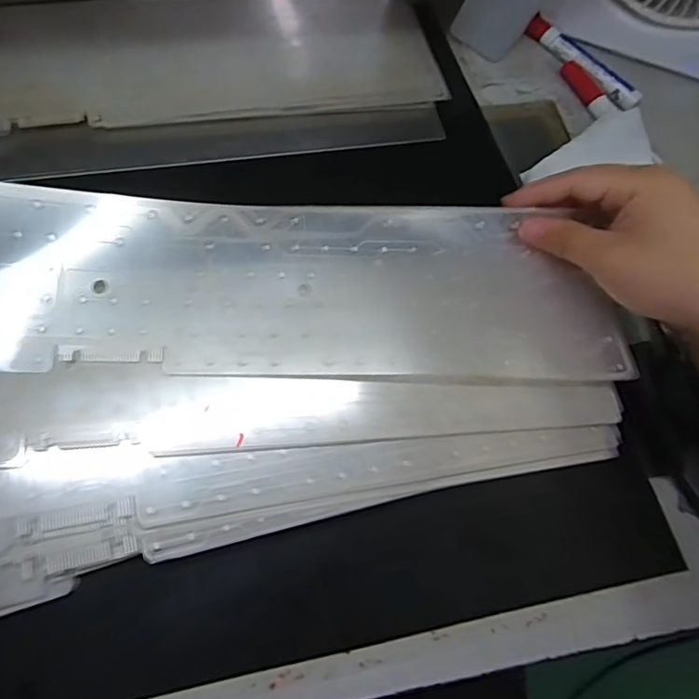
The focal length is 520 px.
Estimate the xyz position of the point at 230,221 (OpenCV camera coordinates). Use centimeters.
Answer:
(-7.8, -8.3, 32.0)

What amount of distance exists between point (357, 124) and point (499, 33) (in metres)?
0.15

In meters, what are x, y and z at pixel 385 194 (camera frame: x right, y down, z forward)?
(0.025, -0.127, 0.421)

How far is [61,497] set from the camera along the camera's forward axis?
26.1 cm

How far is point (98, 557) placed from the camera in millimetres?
264

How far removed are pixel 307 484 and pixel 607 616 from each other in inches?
7.66

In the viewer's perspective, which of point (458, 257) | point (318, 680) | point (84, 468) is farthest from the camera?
point (458, 257)

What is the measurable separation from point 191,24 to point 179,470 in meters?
0.34

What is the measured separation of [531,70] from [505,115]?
0.07 m

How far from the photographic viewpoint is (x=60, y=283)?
28.5 centimetres

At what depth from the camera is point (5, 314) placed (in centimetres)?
27.0

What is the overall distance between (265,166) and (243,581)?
0.29m

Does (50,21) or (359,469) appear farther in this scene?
(50,21)

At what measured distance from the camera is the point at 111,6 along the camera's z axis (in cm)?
36.4

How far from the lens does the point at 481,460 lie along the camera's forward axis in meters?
0.33

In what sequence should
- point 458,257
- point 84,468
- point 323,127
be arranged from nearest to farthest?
point 84,468 → point 458,257 → point 323,127

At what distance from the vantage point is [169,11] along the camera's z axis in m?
0.38

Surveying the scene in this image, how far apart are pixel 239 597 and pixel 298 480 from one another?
2.90 inches

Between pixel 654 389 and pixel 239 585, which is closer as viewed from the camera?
pixel 239 585

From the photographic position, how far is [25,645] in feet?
0.87

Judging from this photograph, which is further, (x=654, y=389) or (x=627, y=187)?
(x=654, y=389)

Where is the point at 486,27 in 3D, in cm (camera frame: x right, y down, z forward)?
(11.4, -28.0, 45.1)

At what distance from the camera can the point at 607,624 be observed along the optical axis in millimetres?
355
